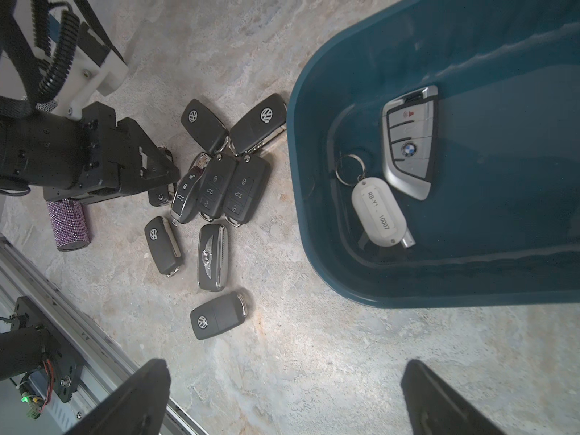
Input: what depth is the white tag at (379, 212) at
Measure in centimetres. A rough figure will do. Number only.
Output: 20
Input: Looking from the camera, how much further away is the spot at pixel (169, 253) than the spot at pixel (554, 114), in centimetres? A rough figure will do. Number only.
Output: 12
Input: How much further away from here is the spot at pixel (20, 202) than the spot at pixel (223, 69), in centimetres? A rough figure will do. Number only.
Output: 17
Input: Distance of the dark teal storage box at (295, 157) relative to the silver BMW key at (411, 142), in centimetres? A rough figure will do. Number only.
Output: 9
